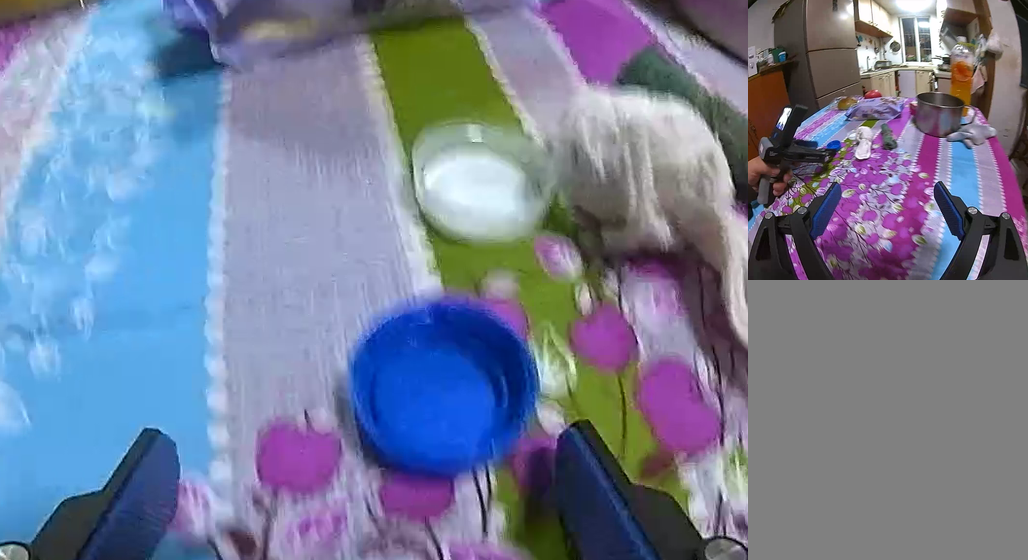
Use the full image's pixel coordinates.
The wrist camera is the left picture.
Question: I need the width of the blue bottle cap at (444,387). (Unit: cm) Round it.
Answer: ~4 cm

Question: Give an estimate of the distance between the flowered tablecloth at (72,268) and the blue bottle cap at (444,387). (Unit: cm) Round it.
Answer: ~11 cm

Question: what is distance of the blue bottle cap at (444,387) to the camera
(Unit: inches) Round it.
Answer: ~5 in

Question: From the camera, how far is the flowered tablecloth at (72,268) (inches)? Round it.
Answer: ~6 in

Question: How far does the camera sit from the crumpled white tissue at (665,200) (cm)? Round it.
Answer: ~14 cm

